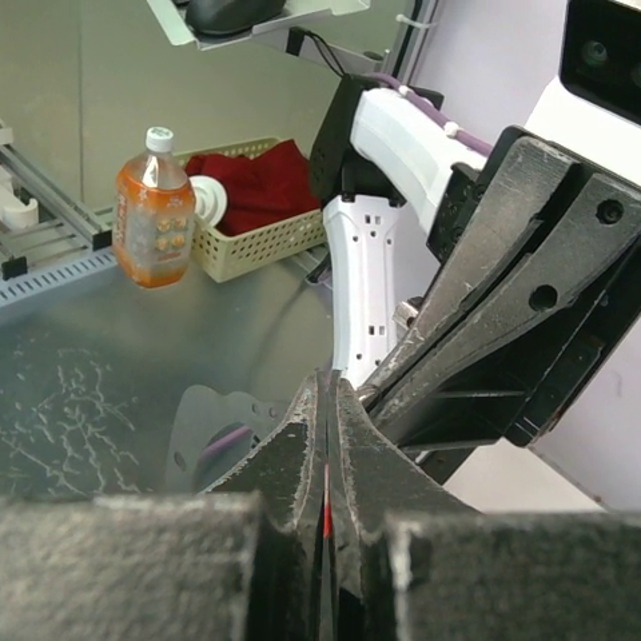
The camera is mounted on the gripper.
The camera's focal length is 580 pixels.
The orange bottle @ (152,233) width? Round it. Reply in plain English.
9 centimeters
The orange bottle @ (152,233): how long? Round it. Reply in plain English.
It's 20 centimeters long.
For this image, determine the depth of the basket @ (227,257). Round it. Reply in plain English.
The camera is 77 centimeters from the basket @ (227,257).
